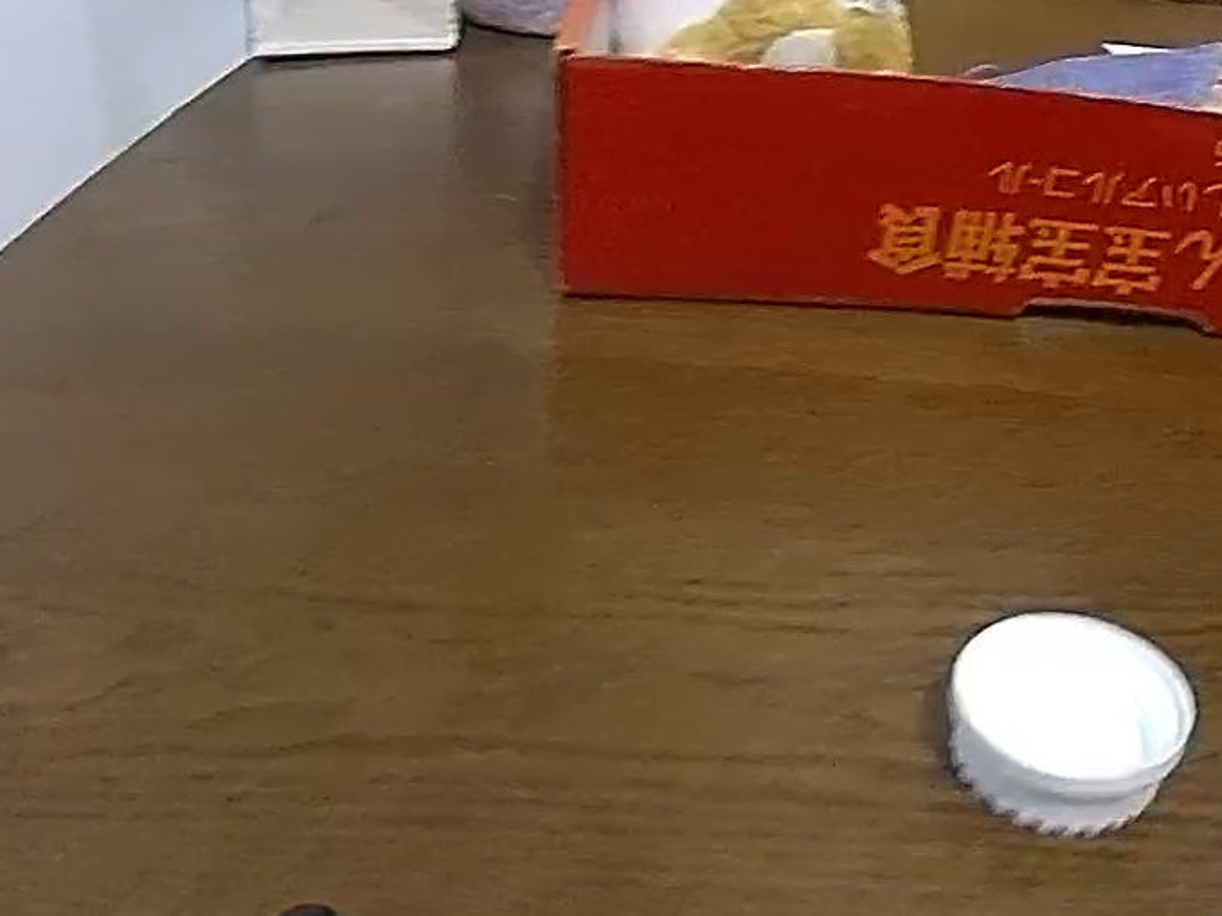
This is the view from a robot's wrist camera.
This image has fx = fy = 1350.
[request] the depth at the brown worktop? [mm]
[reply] Relative to the camera, the brown worktop sits at a depth of 275 mm.
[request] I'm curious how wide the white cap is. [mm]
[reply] The real width of the white cap is roughly 40 mm.
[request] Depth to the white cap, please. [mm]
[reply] The distance from the camera to the white cap is 214 mm.
